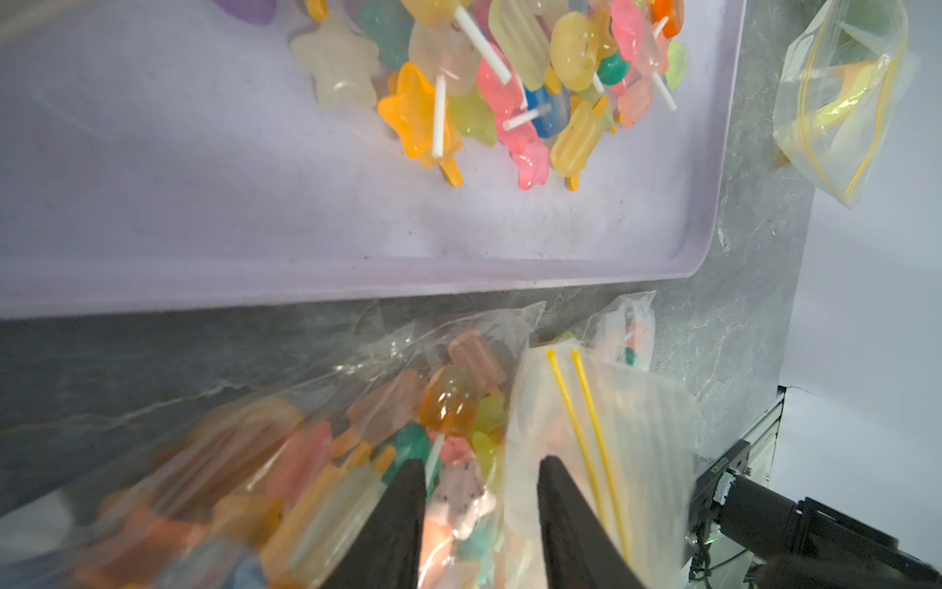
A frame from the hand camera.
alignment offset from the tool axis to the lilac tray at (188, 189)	left: 6.3 centimetres, then up: 7.4 centimetres
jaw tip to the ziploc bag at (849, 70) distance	42.6 centimetres
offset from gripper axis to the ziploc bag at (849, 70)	right: 31.4 centimetres, then up: 11.7 centimetres
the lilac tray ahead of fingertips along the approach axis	1.2 centimetres
